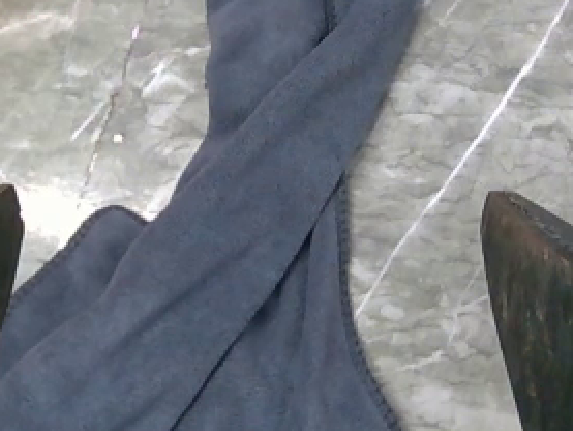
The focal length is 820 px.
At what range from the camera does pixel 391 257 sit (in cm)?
36.8

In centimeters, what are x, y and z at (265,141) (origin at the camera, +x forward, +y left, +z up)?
(35.1, 0.9, 3.2)

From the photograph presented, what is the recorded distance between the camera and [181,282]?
1.134 ft

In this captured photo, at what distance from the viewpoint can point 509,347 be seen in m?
0.136

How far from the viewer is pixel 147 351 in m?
0.346

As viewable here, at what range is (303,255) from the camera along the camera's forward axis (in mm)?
362

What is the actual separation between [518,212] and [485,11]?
284mm

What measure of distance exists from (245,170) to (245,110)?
2.9cm

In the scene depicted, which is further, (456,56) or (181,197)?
(456,56)

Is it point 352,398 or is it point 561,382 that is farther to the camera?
point 352,398

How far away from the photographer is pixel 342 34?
365 mm

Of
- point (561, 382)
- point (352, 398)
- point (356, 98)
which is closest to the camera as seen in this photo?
point (561, 382)

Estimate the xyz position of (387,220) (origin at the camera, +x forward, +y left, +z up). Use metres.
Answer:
(0.372, -0.046, -0.002)

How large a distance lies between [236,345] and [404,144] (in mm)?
119

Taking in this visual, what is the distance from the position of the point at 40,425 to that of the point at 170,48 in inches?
7.16

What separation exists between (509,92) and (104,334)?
8.40 inches

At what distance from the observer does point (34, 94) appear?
15.70 inches

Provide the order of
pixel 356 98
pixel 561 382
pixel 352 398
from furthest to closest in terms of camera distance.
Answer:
1. pixel 356 98
2. pixel 352 398
3. pixel 561 382

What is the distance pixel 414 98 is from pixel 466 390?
0.434ft

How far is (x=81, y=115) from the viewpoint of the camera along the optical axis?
1.293ft

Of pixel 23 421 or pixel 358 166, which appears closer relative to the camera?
pixel 23 421

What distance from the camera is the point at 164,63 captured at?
1.302 ft

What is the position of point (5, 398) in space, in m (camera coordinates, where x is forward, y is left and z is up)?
(0.350, 0.118, -0.076)
